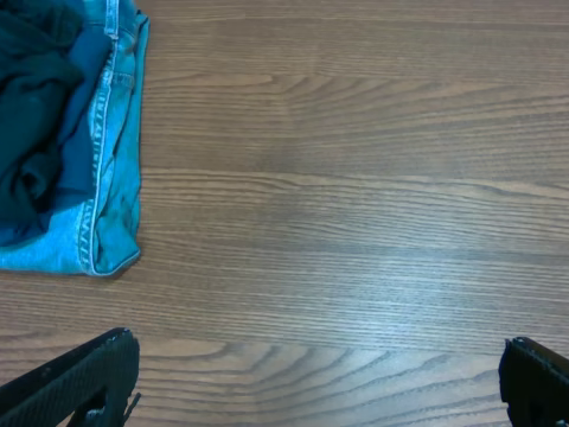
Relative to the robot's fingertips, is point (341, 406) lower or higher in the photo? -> Lower.
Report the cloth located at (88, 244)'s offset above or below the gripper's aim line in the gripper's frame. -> Down: 0.091 metres.
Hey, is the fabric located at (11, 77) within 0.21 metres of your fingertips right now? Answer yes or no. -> No.
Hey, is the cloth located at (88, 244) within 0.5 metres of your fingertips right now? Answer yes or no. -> Yes.
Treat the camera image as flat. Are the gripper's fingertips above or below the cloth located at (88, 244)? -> Below.
